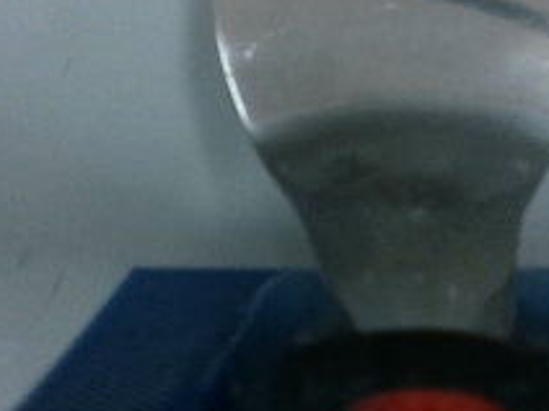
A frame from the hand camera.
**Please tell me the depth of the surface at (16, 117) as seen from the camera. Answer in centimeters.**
12.0 cm.

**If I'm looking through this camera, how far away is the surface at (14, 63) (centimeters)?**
12.1 cm.

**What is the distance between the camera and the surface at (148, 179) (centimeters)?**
12.0 cm.

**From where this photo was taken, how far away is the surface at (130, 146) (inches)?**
4.7 in.

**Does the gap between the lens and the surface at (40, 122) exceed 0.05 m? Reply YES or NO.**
YES.

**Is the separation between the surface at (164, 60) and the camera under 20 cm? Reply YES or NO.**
YES.

